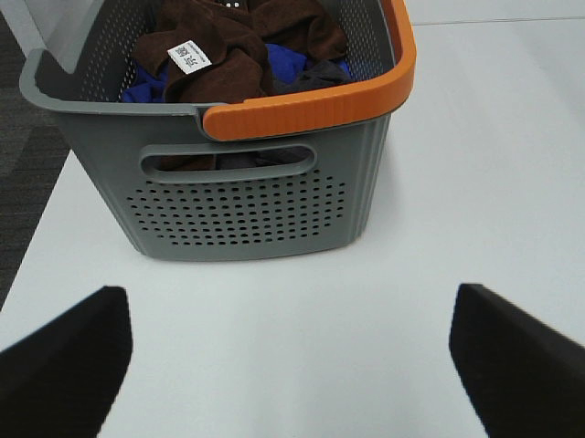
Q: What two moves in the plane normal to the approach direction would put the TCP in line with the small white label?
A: left by 0.088 metres, up by 0.047 metres
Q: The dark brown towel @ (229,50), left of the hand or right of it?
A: left
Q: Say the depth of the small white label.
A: 0.414 metres
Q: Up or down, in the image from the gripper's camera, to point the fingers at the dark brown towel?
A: up
